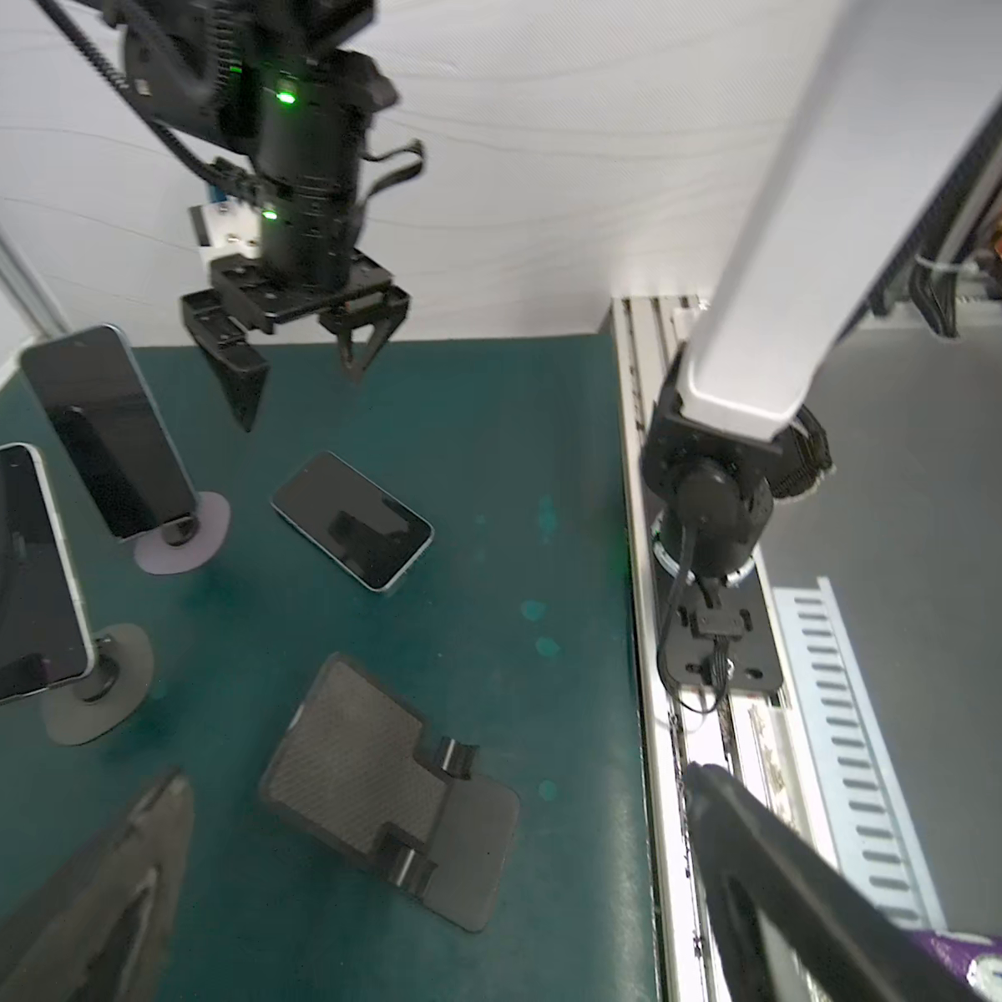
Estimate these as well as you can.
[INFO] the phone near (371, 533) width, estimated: 70mm
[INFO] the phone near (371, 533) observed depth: 466mm
